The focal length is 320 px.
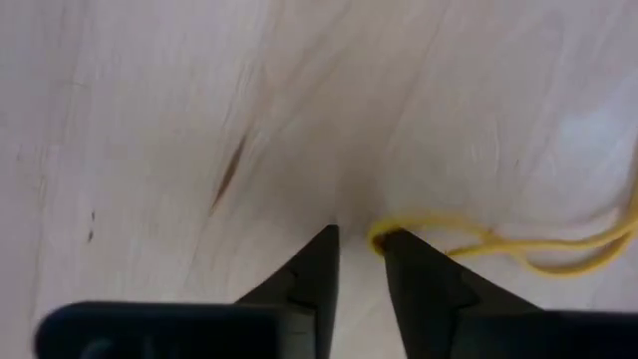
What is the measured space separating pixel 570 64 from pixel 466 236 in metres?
0.058

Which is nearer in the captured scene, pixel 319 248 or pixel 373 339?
pixel 319 248

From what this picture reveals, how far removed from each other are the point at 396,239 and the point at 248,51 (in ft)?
0.219

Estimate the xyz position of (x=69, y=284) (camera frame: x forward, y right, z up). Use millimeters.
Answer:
(104, -83, -33)

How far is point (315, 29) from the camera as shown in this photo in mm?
86

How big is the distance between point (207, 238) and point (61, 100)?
57mm

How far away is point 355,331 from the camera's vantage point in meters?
0.113

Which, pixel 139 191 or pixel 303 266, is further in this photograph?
pixel 139 191

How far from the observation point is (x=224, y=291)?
10.8 cm

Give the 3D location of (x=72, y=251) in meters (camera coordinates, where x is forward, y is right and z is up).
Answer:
(0.101, -0.079, -0.022)

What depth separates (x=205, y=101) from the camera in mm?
91

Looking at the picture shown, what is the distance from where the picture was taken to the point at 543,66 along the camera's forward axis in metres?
0.090

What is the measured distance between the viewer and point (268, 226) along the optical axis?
101mm

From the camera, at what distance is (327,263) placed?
0.249 feet

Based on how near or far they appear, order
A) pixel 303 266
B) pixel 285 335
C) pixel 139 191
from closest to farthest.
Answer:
pixel 285 335 → pixel 303 266 → pixel 139 191

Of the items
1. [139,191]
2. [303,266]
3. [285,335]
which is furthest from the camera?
[139,191]

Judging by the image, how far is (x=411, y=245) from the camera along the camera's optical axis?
8.7 cm

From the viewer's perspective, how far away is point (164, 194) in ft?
0.321

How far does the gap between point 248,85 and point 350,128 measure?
1.22 inches

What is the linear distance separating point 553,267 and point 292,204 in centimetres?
9.0

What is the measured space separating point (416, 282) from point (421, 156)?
0.126ft

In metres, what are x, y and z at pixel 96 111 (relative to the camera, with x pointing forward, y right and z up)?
(0.091, -0.064, 0.020)
